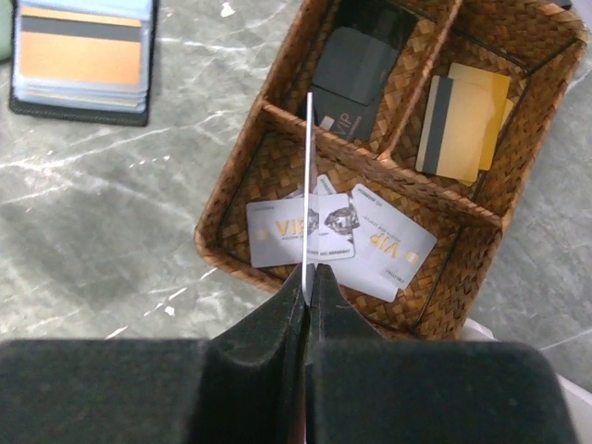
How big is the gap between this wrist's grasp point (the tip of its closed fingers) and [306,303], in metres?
0.05

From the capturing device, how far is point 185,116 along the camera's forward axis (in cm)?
34.7

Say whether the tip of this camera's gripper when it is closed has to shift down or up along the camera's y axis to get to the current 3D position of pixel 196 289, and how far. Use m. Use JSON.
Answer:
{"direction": "down", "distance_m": 0.039}

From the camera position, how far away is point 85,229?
348mm

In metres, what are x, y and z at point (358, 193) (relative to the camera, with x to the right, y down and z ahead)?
(0.054, -0.024, 0.338)

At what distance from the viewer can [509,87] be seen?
13.32 inches

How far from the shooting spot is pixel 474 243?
0.30 meters

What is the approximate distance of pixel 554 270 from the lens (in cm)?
33.9

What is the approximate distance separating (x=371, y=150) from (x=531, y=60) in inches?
6.09

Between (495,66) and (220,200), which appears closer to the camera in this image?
(220,200)

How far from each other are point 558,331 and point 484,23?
0.27m

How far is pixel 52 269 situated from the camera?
34.8 cm

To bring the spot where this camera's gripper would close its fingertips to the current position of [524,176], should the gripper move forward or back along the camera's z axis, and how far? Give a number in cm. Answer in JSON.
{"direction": "forward", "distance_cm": 11.4}

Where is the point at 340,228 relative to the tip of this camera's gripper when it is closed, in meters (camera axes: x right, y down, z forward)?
(0.031, -0.013, 0.188)

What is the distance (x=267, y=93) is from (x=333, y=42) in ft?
0.35

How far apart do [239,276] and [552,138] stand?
299mm

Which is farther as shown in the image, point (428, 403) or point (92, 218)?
point (92, 218)

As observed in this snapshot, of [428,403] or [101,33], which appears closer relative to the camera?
[428,403]

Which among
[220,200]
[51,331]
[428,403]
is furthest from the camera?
[51,331]

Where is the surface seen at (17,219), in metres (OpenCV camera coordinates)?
(-0.229, -0.002, 0.349)

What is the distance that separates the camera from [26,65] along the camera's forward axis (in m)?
0.32

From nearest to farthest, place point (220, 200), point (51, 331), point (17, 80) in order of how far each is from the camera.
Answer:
point (220, 200)
point (17, 80)
point (51, 331)

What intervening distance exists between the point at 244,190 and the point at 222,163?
3.0 centimetres

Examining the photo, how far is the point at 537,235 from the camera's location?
0.34 metres

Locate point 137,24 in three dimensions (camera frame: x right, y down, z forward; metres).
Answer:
(-0.128, -0.161, 0.336)

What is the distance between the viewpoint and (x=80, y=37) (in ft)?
1.08

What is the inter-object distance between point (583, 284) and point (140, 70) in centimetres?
42.4
